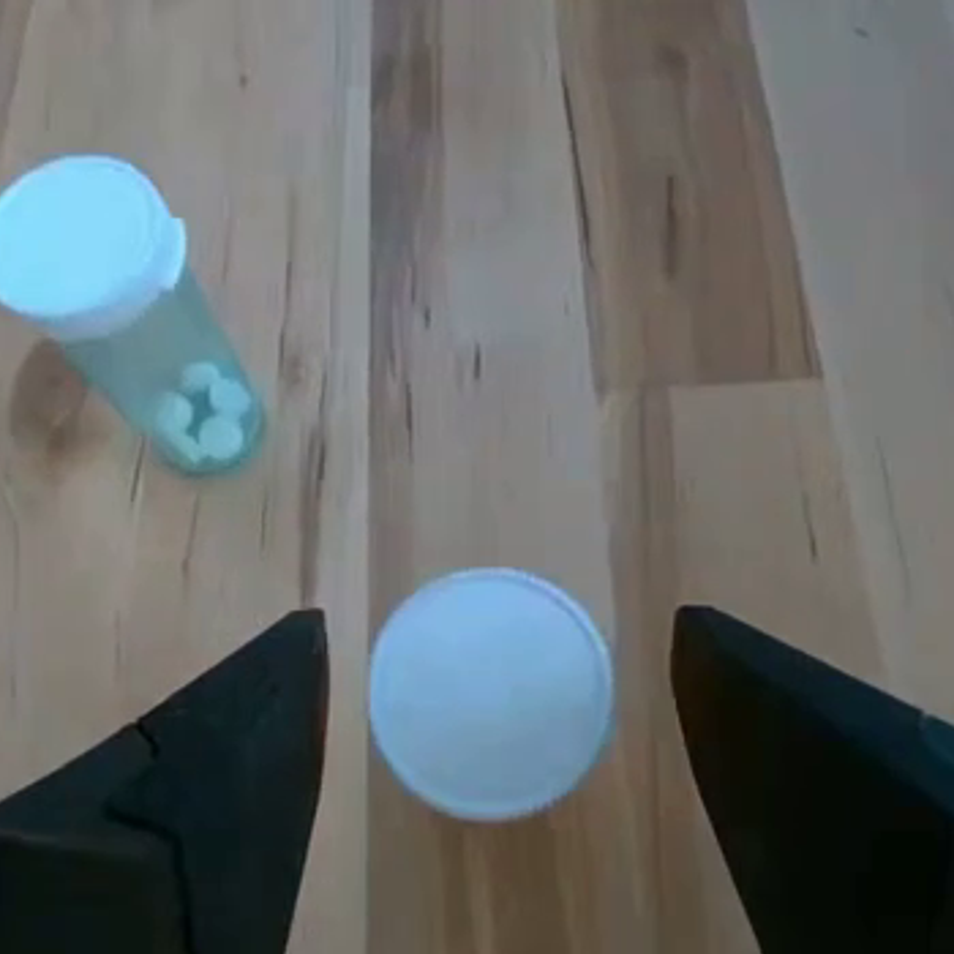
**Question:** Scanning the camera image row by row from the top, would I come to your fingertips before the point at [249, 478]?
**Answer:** no

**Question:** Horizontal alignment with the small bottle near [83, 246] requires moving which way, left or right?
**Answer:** left

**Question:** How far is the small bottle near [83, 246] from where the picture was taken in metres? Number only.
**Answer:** 0.118

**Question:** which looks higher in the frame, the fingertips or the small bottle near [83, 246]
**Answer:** the small bottle near [83, 246]

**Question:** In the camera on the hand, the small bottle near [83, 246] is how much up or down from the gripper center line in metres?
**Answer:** 0.045 up

